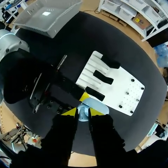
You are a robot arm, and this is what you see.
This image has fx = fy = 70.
<question>In this picture, how far from the camera is the case located at (92, 104)?</question>
<answer>4.5 in</answer>
<question>Which is farther away in this picture, the spot at pixel (54, 104) or the spot at pixel (124, 55)?</question>
<answer>the spot at pixel (124, 55)</answer>
<question>For the log: distance between the spot at pixel (125, 111) and the spot at pixel (71, 113)?</question>
<answer>11.2 in</answer>
<question>Out of the spot at pixel (71, 113) and the spot at pixel (99, 58), which is closer in?</question>
<answer>the spot at pixel (71, 113)</answer>
<question>Tell me how far into the scene the spot at pixel (66, 100) sits, measured from the camera.</question>
<answer>10.3 in</answer>
<question>Calculate the distance from the case located at (92, 104) to the spot at pixel (66, 100).</question>
<answer>6.6 in</answer>
<question>depth of the spot at pixel (125, 111)</question>
<answer>10.7 in</answer>
